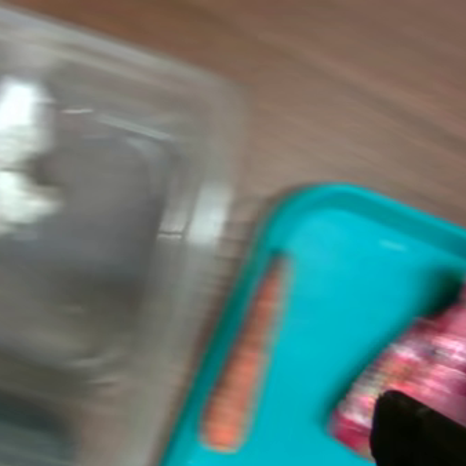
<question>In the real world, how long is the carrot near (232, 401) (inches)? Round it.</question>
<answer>I'd say 5 inches.</answer>
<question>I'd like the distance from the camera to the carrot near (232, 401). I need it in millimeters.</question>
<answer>270 millimeters.</answer>
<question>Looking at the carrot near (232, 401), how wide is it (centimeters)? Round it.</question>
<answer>I'd say 2 centimeters.</answer>
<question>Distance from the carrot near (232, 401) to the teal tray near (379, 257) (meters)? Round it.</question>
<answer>Looks like 0.13 meters.</answer>
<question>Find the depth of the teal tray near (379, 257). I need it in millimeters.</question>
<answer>284 millimeters.</answer>
